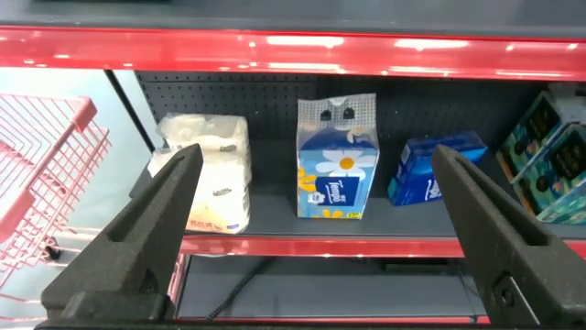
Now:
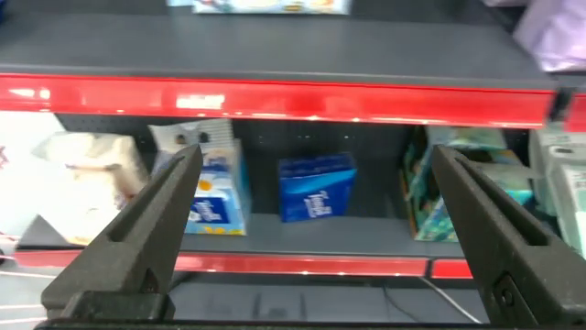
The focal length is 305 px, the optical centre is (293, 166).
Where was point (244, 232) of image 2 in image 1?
[361, 215]
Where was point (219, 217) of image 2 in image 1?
[343, 199]
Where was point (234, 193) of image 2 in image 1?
[372, 172]
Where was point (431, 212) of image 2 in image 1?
[568, 190]
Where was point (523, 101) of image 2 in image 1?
out of view
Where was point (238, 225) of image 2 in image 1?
[361, 207]
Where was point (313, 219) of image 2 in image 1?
[424, 202]
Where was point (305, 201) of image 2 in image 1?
[428, 182]
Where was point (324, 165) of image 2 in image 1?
[454, 144]
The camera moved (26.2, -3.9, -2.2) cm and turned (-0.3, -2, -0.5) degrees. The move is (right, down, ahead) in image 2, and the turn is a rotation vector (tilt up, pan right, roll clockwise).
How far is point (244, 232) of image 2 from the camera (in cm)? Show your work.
In image 1: (361, 215)
Lens distortion: small
With the camera's turn undone = (361, 215) rotated by (0.3, 2, 0.5) degrees = (372, 214)
Parallax in x = 372 - 244 = 128 px
Pixels from centre = 372 - 293 = 79 px
Depth = (focal length × move right - pixels from centre × move ahead) / parallax = (305 × 26.2 - 79 × (-2.2)) / 128 = (7991 - (-173.8)) / 128 = 8164.8 / 128 = 63.8 cm
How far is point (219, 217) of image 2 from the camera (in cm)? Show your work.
In image 1: (343, 199)
Lens distortion: small
With the camera's turn undone = (343, 199) rotated by (0.3, 2, 0.5) degrees = (354, 198)
Parallax in x = 354 - 219 = 135 px
Pixels from centre = 354 - 293 = 61 px
Depth = (focal length × move right - pixels from centre × move ahead) / parallax = (305 × 26.2 - 61 × (-2.2)) / 135 = (7991 - (-134.2)) / 135 = 8125.2 / 135 = 60.2 cm
